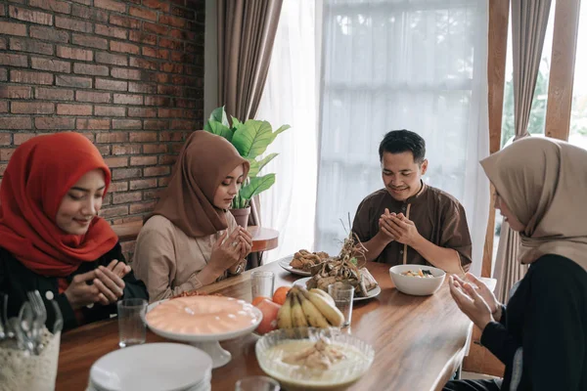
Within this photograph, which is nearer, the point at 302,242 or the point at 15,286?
the point at 15,286

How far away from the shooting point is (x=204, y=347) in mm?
1348

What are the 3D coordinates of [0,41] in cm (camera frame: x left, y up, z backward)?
(153, 81, -280)

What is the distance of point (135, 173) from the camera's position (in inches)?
146

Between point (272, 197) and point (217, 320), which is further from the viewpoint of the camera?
point (272, 197)

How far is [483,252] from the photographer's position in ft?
11.0

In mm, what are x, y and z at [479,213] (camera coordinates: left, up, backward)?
(-1176, -114, -3377)

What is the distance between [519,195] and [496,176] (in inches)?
3.2

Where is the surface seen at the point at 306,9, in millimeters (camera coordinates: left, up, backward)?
(-96, 1349, -3873)

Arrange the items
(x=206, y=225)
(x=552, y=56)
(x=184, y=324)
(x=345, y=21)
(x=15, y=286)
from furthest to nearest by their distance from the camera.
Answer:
(x=345, y=21) > (x=552, y=56) > (x=206, y=225) > (x=15, y=286) > (x=184, y=324)

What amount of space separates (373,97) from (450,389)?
2.30 metres

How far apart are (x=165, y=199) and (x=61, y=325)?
1.11 metres

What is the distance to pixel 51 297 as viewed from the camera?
1.56 m

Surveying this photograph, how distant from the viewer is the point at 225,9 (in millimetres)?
4109

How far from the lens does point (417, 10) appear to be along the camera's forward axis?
11.4 feet

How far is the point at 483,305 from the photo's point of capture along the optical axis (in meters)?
1.64

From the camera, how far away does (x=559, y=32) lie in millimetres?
3033

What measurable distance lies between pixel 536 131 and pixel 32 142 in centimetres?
274

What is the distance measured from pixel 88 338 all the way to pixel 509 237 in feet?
8.30

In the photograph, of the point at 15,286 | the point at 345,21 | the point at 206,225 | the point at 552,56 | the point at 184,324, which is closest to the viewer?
the point at 184,324

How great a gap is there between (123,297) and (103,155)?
195 centimetres

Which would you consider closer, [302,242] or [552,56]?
[552,56]

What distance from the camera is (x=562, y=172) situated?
145 centimetres
